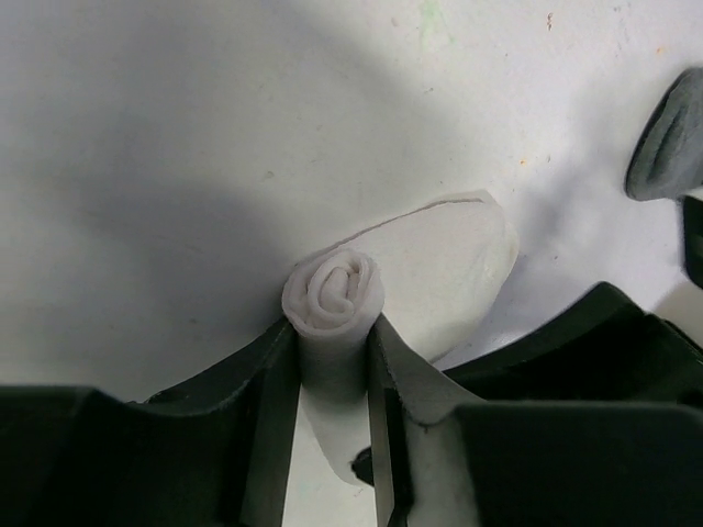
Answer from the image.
Operator: ok so the surface at (335, 273) and the surface at (342, 17), which one is further away from the camera in this shot
Robot: The surface at (335, 273)
Operator: The surface at (254, 62) to the surface at (342, 17), how far?
Robot: ~1.1 inches
Operator: Depth-wise, the surface at (326, 66) or the surface at (425, 309): which comes first?
Robot: The surface at (326, 66)
Operator: Which of the surface at (680, 368) and the surface at (254, 62) is at the greater distance from the camera?
Robot: The surface at (680, 368)
Operator: What's the straight distance from the surface at (326, 66) over to the surface at (680, 368)?
Robot: ~6.0 inches
Operator: Depth to the surface at (115, 129), please.
Robot: ~3.6 inches
